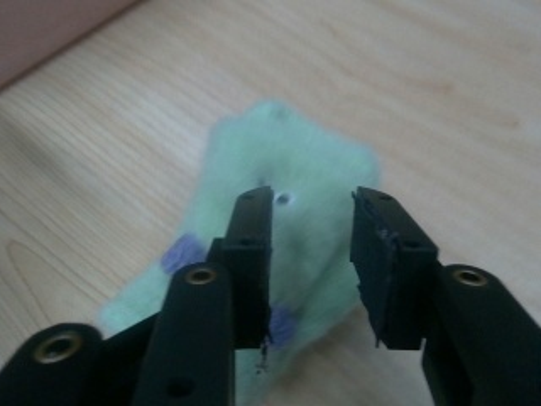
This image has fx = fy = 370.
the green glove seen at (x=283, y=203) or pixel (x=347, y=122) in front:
The green glove seen at (x=283, y=203)
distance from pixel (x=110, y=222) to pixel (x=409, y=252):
150 millimetres
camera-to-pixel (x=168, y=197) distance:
186 millimetres
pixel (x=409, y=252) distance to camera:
72 millimetres
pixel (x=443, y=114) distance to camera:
209 millimetres
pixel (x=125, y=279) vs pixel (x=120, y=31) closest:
Pixel (x=125, y=279)
